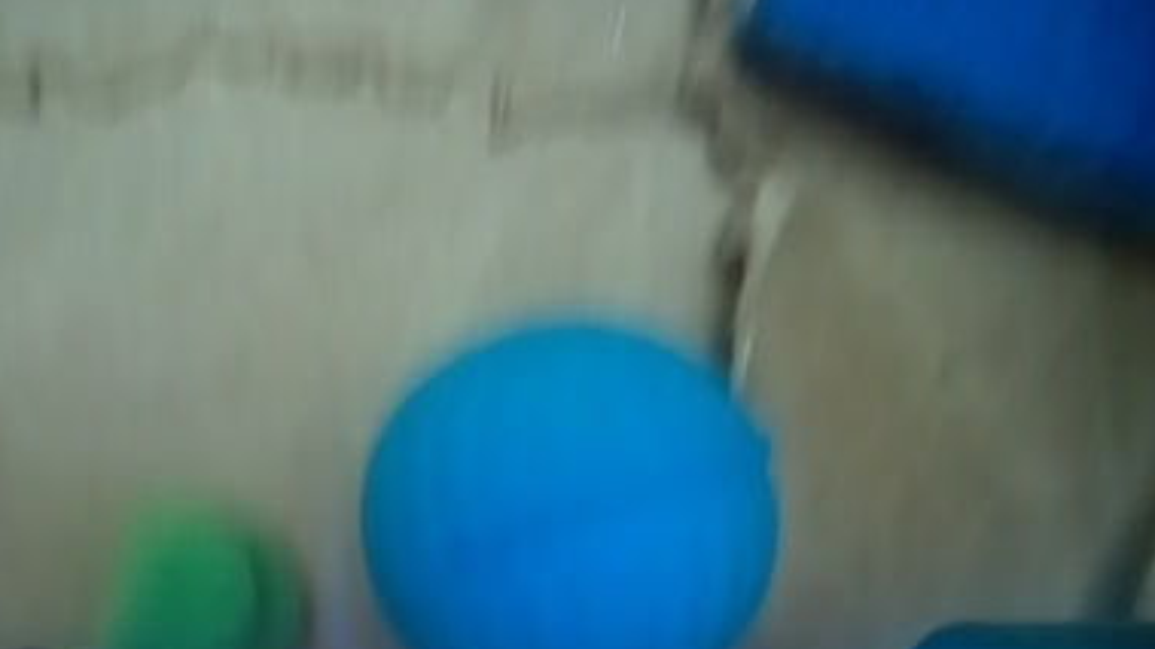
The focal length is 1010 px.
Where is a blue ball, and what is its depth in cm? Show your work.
Position in the image: (571, 504)
Opposite edges: (364, 522), (775, 522)
Apparent span = 775 - 364 = 411 px
Physical span ~ 3.8 cm
Distance = focal length * physical span / apparent span = 1010 * 3.8 / 411 = 9.3 cm
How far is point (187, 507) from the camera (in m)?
0.11
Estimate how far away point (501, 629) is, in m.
0.09
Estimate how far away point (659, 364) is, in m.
0.09
